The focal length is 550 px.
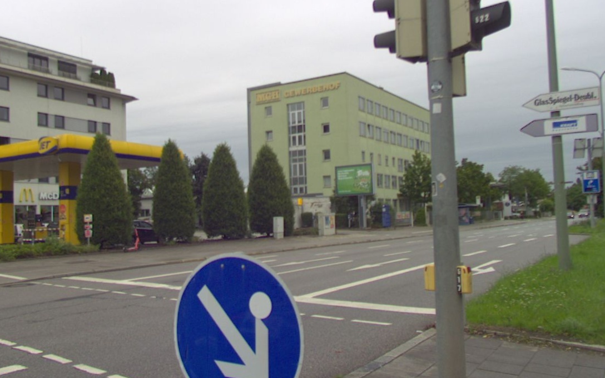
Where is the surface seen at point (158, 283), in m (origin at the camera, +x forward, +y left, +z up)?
(13.79, 3.69, -2.36)

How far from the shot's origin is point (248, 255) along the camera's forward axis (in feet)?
81.6

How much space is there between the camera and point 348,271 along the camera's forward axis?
1579 centimetres

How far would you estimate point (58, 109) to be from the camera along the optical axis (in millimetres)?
52318

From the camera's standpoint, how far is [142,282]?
14.3 metres

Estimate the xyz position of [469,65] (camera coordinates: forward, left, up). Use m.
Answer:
(4.34, -1.21, 0.89)

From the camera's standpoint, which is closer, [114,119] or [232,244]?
[232,244]

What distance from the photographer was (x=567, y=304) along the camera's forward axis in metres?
7.69

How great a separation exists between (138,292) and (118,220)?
12987mm

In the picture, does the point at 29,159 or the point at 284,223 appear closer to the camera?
the point at 29,159

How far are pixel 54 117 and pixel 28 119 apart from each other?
3.03 meters

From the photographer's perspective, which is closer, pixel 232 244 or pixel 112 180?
pixel 112 180

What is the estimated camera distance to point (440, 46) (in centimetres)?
426

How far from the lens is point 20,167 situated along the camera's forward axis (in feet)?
99.1

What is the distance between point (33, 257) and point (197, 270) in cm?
790

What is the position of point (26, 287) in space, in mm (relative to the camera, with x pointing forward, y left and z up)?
(13501, 7137, -2490)

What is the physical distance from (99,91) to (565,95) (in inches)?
2135

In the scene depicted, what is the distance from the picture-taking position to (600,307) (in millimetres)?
7406

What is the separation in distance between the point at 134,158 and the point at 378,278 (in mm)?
19559

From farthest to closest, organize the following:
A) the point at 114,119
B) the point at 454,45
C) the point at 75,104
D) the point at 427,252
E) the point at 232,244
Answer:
the point at 114,119 → the point at 75,104 → the point at 232,244 → the point at 427,252 → the point at 454,45

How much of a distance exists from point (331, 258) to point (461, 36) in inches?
720

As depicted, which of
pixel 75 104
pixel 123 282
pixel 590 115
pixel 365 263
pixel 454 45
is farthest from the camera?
pixel 75 104

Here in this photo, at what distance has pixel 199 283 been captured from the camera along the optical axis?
1367 centimetres
